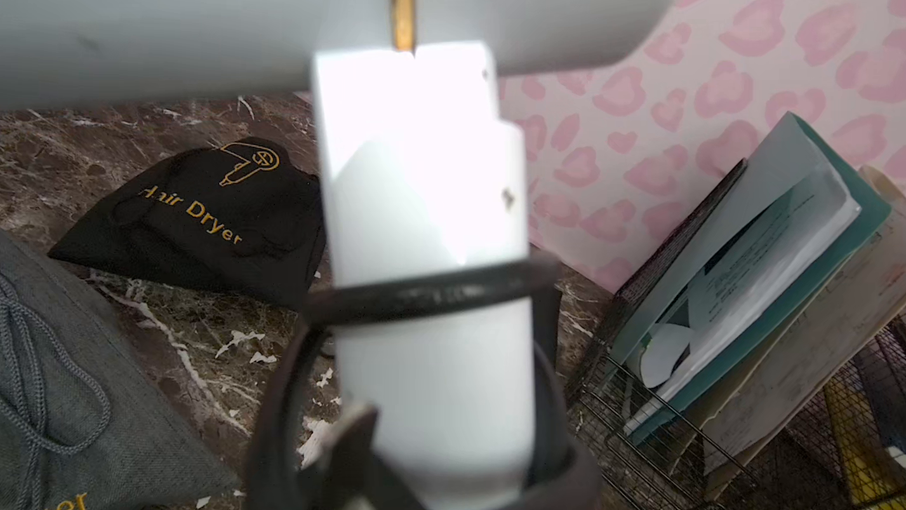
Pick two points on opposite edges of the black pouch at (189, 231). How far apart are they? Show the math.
True span ≈ 12.1 cm
Edges: (179, 285), (206, 148)
Span in the image = √((206 - 179)² + (285 - 148)²) = 140 px
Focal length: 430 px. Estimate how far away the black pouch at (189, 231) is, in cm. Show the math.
Depth = focal length × true span / span in the image = 430 × 12.1 / 140 = 37.2 cm
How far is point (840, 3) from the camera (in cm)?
47.2
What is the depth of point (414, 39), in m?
0.056
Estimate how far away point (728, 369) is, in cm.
38.5
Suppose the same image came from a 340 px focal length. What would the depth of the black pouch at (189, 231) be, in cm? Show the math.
Depth = focal length × true span / span in the image = 340 × 12.1 / 140 = 29.4 cm
